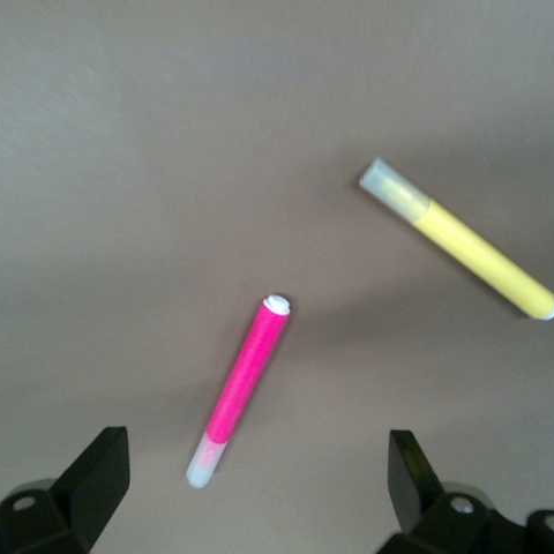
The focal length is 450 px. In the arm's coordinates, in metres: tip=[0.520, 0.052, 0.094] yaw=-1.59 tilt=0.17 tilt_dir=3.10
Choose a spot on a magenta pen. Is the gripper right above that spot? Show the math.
Magenta pen: at (272, 314)
Where the gripper would land: (271, 339)
Offset right in the image ≈ 0.001 m
Offset up in the image ≈ 0.015 m
Image right, in the arm's axes = (cos(yaw), sin(yaw)) = (cos(-1.59), sin(-1.59)) = (-0.019, -1.000)
Image up, in the arm's axes = (-sin(yaw), cos(yaw)) = (1.000, -0.019)
Move = offset right × image right + offset up × image up = 0.001 × (-0.019, -1.000) + 0.015 × (1.000, -0.019) = (0.015, -0.001) m
Target = tip + move = (0.520, 0.052) + (0.015, -0.001) = (0.535, 0.051) m
Distance to move = √(0.015² + (-0.001)²) = 0.015 m
Lined up (within 0.02 m)? 0.015 < 0.02, so yes
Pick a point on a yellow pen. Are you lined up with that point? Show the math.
Yellow pen: at (380, 181)
Where the gripper would land: (271, 339)
Offset right in the image ≈ 0.057 m
Offset up in the image ≈ 0.086 m
Image right, in the arm's axes = (cos(yaw), sin(yaw)) = (cos(-1.59), sin(-1.59)) = (-0.019, -1.000)
Image up, in the arm's axes = (-sin(yaw), cos(yaw)) = (1.000, -0.019)
Move = offset right × image right + offset up × image up = 0.057 × (-0.019, -1.000) + 0.086 × (1.000, -0.019) = (0.085, -0.059) m
Target = tip + move = (0.520, 0.052) + (0.085, -0.059) = (0.605, -0.007) m
Distance to move = √(0.085² + (-0.059)²) = 0.103 m
Lined up (within 0.02 m)? 0.103 ≥ 0.02, so no
